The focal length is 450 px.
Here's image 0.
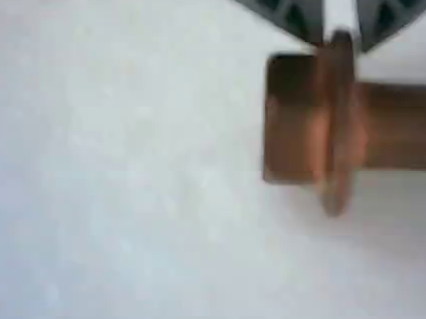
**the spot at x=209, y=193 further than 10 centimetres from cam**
Yes.

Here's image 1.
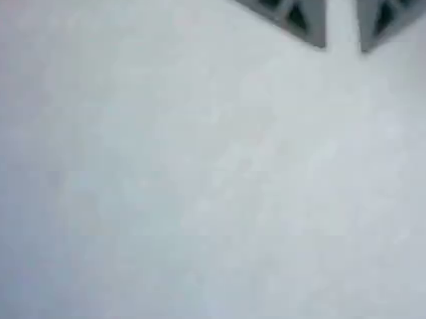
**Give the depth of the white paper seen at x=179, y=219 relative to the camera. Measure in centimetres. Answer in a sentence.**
The range from the camera to the white paper seen at x=179, y=219 is 17.6 centimetres.

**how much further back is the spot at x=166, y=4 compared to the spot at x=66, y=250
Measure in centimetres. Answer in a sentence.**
The extra depth of the spot at x=166, y=4 over the spot at x=66, y=250 is 3.7 centimetres.

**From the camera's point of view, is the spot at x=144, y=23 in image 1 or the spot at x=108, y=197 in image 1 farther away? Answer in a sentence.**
Between the spot at x=108, y=197 in image 1 and the spot at x=144, y=23 in image 1, the greater distance from the camera belongs to the spot at x=144, y=23 in image 1.

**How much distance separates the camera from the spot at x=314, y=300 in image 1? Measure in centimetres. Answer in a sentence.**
The distance from the camera to the spot at x=314, y=300 in image 1 comes out to 16.7 centimetres.

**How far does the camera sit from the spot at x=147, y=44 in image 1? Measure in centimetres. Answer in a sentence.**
Seen from the camera, the spot at x=147, y=44 in image 1 lies at a depth of 20.2 centimetres.

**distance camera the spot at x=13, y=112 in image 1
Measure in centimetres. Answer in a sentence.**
The camera is separated from the spot at x=13, y=112 in image 1 by 19.1 centimetres.

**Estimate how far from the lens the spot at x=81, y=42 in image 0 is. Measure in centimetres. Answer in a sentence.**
The distance from the camera to the spot at x=81, y=42 in image 0 is 14.3 centimetres.

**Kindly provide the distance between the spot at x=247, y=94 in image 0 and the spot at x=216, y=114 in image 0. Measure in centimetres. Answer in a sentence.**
The actual distance between the spot at x=247, y=94 in image 0 and the spot at x=216, y=114 in image 0 is close to 1.3 centimetres.

